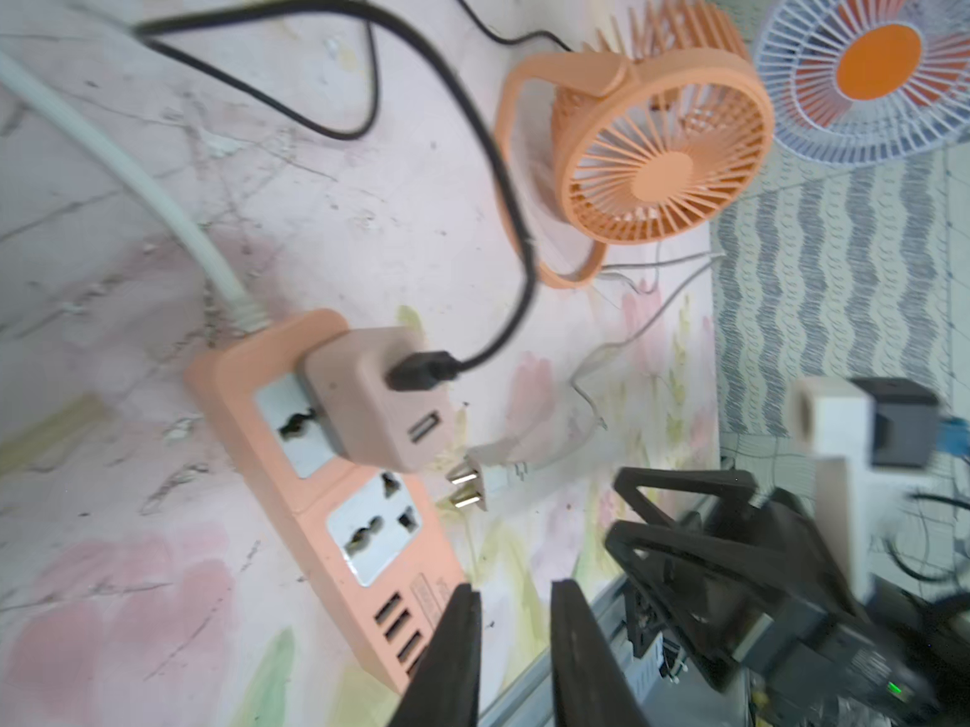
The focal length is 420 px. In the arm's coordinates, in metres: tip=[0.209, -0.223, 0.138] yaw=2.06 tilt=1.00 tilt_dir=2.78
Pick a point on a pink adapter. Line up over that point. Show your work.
Pink adapter: pixel (365, 405)
Where the gripper would land: (326, 536)
Gap right in the image ≈ -0.011 m (measured in the arm's xy plane; from this camera angle, the point appears right of the landing spot)
Gap up in the image ≈ 0.044 m
Image right, in the arm's axes = (cos(yaw), sin(yaw)) = (cos(2.06), sin(2.06)) = (-0.470, 0.883)
Image up, in the arm's axes = (-sin(yaw), cos(yaw)) = (-0.883, -0.470)
Move = gap right · image right + gap up · image up = -0.011 · (-0.470, 0.883) + 0.044 · (-0.883, -0.470) = (-0.034, -0.030) m
Goal = tip + move = (0.209, -0.223) + (-0.034, -0.030) = (0.175, -0.253) m
Distance to move = √((-0.034)² + (-0.030)²) = 0.045 m
Already lined up (within 0.02 m)? 0.045 ≥ 0.02, so no
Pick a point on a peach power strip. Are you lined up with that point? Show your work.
Peach power strip: pixel (375, 538)
Where the gripper would land: (326, 536)
Gap right in the image ≈ 0.020 m
Gap up in the image ≈ -0.004 m
Image right, in the arm's axes = (cos(yaw), sin(yaw)) = (cos(2.06), sin(2.06)) = (-0.470, 0.883)
Image up, in the arm's axes = (-sin(yaw), cos(yaw)) = (-0.883, -0.470)
Move = gap right · image right + gap up · image up = 0.020 · (-0.470, 0.883) + (-0.004) · (-0.883, -0.470) = (-0.006, 0.020) m
Goal = tip + move = (0.209, -0.223) + (-0.006, 0.020) = (0.203, -0.203) m
Distance to move = √((-0.006)² + 0.020²) = 0.021 m
Lined up (within 0.02 m)? 0.021 ≥ 0.02, so no
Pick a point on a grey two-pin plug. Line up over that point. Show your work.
Grey two-pin plug: pixel (477, 485)
Where the gripper would land: (326, 536)
Gap right in the image ≈ 0.101 m
Gap up in the image ≈ 0.004 m
Image right, in the arm's axes = (cos(yaw), sin(yaw)) = (cos(2.06), sin(2.06)) = (-0.470, 0.883)
Image up, in the arm's axes = (-sin(yaw), cos(yaw)) = (-0.883, -0.470)
Move = gap right · image right + gap up · image up = 0.101 · (-0.470, 0.883) + 0.004 · (-0.883, -0.470) = (-0.051, 0.087) m
Goal = tip + move = (0.209, -0.223) + (-0.051, 0.087) = (0.158, -0.136) m
Distance to move = √((-0.051)² + 0.087²) = 0.101 m
Already lined up (within 0.02 m)? 0.101 ≥ 0.02, so no
